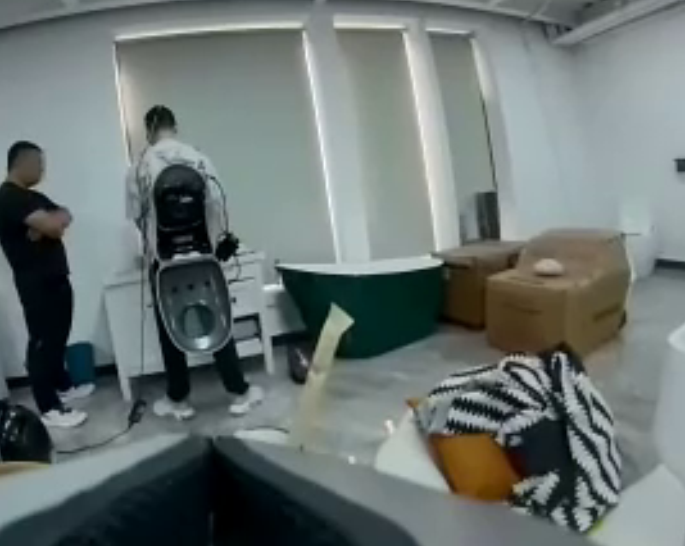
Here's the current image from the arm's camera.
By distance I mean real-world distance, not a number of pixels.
The vector from the spot at pixel <239, 278> to the spot at pixel <162, 396> has a length of 0.88 meters.
Between the spot at pixel <401, 334> and the spot at pixel <532, 398>, the distance is 1.73 meters.
The camera is separated from the spot at pixel <532, 398> by 1.07 meters.
